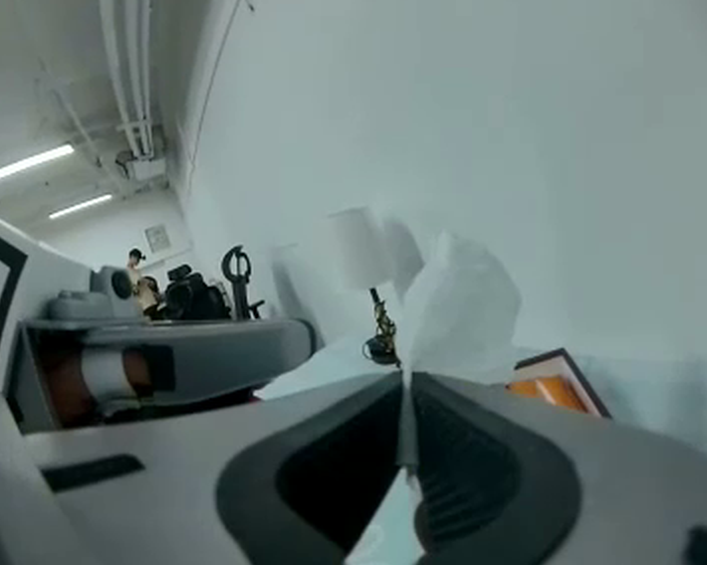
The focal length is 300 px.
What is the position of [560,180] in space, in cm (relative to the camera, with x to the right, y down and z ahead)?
(31.4, -14.8, 37.1)

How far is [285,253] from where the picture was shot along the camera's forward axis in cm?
145.8

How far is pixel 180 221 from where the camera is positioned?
5.630 metres

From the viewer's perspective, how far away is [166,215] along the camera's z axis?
18.139 feet

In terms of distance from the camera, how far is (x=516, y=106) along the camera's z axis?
1.207 feet

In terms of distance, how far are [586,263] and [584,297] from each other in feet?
0.212

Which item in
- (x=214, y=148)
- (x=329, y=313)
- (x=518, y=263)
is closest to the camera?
(x=518, y=263)

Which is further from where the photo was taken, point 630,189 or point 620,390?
point 620,390

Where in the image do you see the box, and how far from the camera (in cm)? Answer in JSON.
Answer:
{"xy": [560, 386], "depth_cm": 35.5}

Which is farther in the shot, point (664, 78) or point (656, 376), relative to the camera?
point (656, 376)

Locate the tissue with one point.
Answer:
(457, 295)

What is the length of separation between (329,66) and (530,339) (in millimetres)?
819

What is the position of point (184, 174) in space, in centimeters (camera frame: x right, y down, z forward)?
(-214.6, -125.0, 344.4)

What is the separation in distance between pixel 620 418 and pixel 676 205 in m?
0.313

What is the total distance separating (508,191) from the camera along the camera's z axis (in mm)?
452

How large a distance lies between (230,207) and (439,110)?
1865mm

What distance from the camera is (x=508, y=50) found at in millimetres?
331

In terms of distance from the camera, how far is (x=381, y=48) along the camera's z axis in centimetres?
51.6

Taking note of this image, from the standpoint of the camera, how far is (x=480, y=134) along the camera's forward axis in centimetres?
44.1
